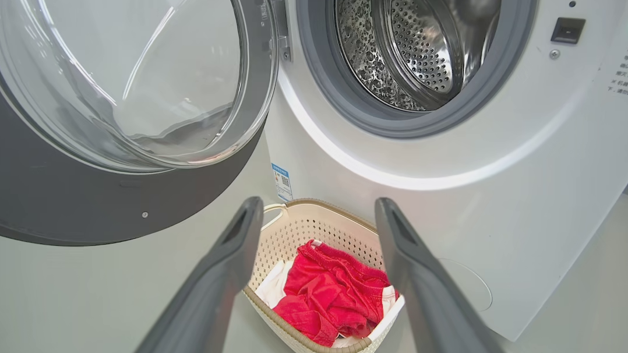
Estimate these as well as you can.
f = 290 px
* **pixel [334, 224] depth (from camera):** 23.0 inches
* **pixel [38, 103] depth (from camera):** 8.9 inches
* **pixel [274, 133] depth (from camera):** 25.5 inches
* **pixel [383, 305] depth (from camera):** 18.4 inches
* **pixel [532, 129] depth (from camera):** 12.0 inches
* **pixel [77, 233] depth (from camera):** 11.1 inches
